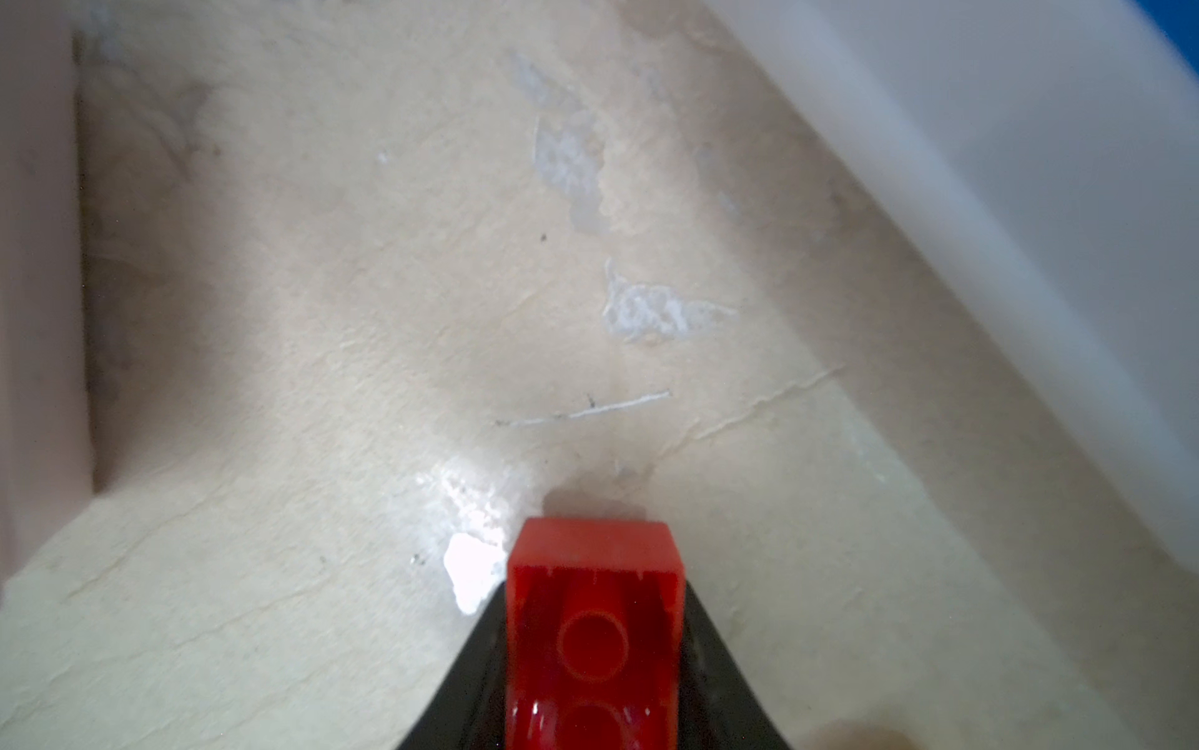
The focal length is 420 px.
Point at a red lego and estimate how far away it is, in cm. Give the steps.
Position in the image: (584, 685)
Edges: (507, 633), (681, 635)
Size in the image = sqrt((681 - 507)**2 + (635 - 633)**2) = 174 px
Physical size ~ 3.1 cm
Distance from the camera = focal length * physical size / size in the image = 420 * 3.1 / 174 = 7.5 cm
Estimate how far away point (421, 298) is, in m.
0.10
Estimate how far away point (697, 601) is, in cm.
8.5
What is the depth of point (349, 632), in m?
0.11
